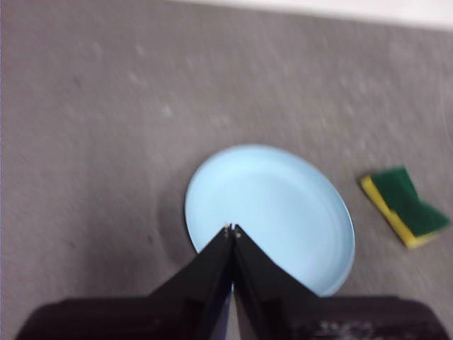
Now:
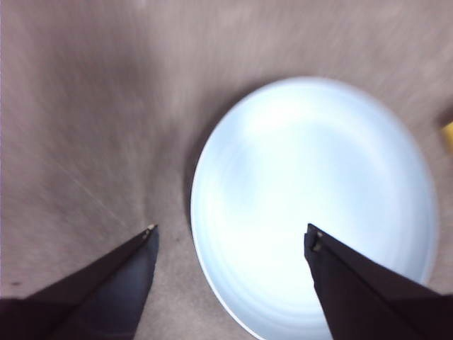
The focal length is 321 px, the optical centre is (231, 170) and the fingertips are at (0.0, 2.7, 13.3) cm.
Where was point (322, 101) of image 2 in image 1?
[273, 161]
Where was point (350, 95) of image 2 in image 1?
[291, 157]
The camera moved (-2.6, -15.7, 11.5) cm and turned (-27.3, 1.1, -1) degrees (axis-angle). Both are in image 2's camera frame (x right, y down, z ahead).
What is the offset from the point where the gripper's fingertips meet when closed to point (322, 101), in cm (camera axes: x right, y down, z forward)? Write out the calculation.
Same point in image 1: (273, 161)
Lens distortion: small
Corrected for the turn = (273, 161) rotated by (27.3, -1.1, 1) degrees = (274, -6)
Disparity in y = -6 − 101 = -107 px
Pixels from centre = -6 − 170 = -176 px
Depth = (focal length × move down − pixels from centre × move ahead) ÷ disparity = (321 × (-15.7) − (-176) × 11.5) ÷ (-107) = (-5039.7 − (-2024)) ÷ (-107) = -3015.7 ÷ (-107) = 28.2 cm
Right of the camera = (x − centre x) × depth ÷ focal length = (322 − 231) × 28.2 ÷ 321 = 8.0 cm
Down from the camera = (y − centre y) × depth ÷ focal length = (101 − 170) × 28.2 ÷ 321 = -6.1 cm
From the fingertips = (right, down, depth) − fingertips = (8.0, -6.1, 28.2) − (0.0, 2.7, 13.3) = (8.0, -8.8, 14.9) cm
Between the fingers? no
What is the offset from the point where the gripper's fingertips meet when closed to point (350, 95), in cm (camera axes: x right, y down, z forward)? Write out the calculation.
Same point in image 1: (291, 157)
Lens distortion: small
Corrected for the turn = (291, 157) rotated by (27.3, -1.1, 1) degrees = (295, -11)
Disparity in y = -11 − 95 = -106 px
Pixels from centre = -11 − 170 = -181 px
Depth = (focal length × move down − pixels from centre × move ahead) ÷ disparity = (321 × (-15.7) − (-181) × 11.5) ÷ (-106) = (-5039.7 − (-2081.5)) ÷ (-106) = -2958.2 ÷ (-106) = 27.9 cm
Right of the camera = (x − centre x) × depth ÷ focal length = (350 − 231) × 27.9 ÷ 321 = 10.3 cm
Down from the camera = (y − centre y) × depth ÷ focal length = (95 − 170) × 27.9 ÷ 321 = -6.5 cm
From the fingertips = (right, down, depth) − fingertips = (10.3, -6.5, 27.9) − (0.0, 2.7, 13.3) = (10.3, -9.2, 14.6) cm
Between the fingers? no
